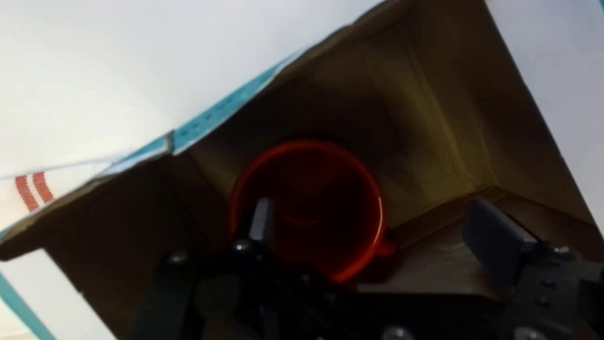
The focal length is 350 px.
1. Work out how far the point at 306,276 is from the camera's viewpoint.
Estimated at 93 mm.
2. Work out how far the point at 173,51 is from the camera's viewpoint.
Estimated at 269 mm.
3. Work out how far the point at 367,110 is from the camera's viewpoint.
Estimated at 276 mm.
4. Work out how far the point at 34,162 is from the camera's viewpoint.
Estimated at 292 mm.
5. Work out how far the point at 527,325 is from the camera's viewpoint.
Estimated at 75 mm.
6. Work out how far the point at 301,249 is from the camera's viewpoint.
Estimated at 264 mm.
